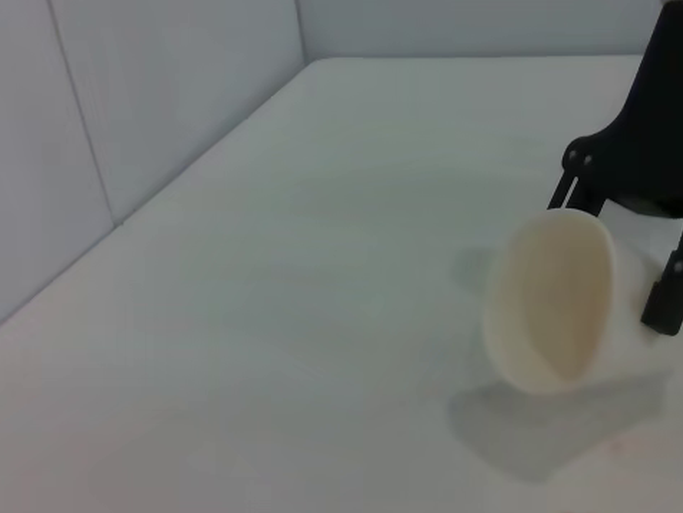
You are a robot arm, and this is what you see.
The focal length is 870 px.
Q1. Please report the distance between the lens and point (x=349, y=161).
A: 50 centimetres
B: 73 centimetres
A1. B

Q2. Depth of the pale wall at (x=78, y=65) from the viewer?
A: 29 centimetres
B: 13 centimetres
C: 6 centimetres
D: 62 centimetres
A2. D

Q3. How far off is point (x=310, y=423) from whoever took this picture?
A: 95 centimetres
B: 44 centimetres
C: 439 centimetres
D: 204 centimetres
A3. B

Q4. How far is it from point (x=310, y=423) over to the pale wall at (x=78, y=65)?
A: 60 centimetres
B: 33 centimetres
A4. B

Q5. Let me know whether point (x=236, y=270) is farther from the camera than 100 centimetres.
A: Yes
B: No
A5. B

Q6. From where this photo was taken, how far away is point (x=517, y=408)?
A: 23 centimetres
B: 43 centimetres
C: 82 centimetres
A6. B

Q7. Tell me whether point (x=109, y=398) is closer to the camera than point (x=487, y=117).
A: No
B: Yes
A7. B

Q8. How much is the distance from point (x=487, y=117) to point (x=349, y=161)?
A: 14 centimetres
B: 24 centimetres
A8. A

